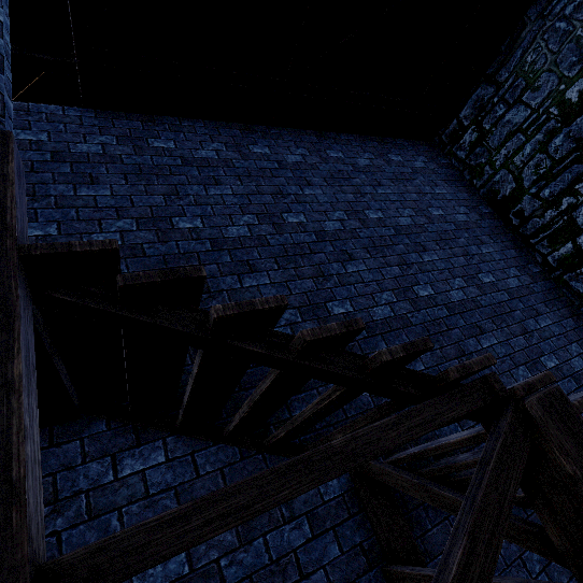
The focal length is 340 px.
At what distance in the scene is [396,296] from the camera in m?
4.69

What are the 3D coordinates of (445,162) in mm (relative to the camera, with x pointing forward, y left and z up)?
(7633, -3406, 2849)

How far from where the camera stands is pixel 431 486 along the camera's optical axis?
2402mm

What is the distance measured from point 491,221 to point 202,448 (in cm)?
670

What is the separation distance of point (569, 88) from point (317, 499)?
290 inches

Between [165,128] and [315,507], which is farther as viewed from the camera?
[165,128]

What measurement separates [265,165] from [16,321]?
15.5 feet

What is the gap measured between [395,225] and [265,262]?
256cm

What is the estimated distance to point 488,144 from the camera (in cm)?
705

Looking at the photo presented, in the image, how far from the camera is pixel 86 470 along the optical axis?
251 cm

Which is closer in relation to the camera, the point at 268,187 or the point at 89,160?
the point at 89,160

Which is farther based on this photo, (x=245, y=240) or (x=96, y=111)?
(x=96, y=111)

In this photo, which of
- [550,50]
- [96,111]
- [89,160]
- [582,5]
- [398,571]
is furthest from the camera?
[550,50]

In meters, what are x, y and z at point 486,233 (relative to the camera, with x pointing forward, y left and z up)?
(6.49, -3.66, 1.09)

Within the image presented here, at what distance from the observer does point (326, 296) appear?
4262mm

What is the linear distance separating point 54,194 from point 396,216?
480cm

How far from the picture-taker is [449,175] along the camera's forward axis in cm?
733

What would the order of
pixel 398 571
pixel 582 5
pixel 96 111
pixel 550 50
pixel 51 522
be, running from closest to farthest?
pixel 51 522 < pixel 398 571 < pixel 96 111 < pixel 582 5 < pixel 550 50

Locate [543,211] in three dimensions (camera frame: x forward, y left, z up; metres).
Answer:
(6.37, -4.63, 1.48)

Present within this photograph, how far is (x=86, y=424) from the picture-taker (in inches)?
105

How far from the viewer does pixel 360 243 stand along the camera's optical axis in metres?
5.06

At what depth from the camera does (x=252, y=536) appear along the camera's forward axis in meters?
2.64

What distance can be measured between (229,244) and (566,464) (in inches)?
141
